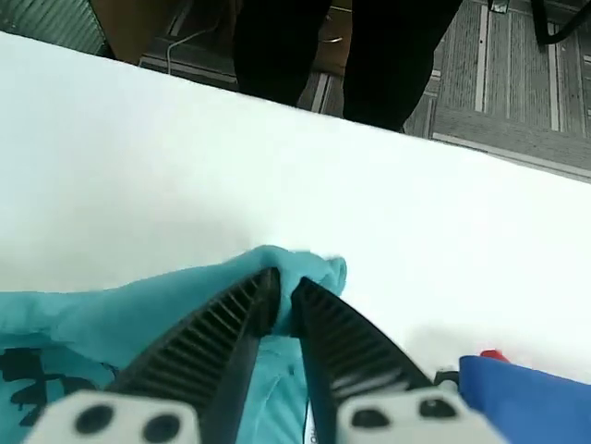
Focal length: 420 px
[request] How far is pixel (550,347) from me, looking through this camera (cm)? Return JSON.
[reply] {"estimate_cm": 26.7}
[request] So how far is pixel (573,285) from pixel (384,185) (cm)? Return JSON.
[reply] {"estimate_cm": 14.5}
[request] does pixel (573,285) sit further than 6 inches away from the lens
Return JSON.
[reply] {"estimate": true}
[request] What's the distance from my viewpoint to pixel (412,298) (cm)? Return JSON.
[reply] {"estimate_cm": 27.2}
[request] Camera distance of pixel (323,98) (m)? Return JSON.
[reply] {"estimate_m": 1.267}
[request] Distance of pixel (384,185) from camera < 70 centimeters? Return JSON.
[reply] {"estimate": true}
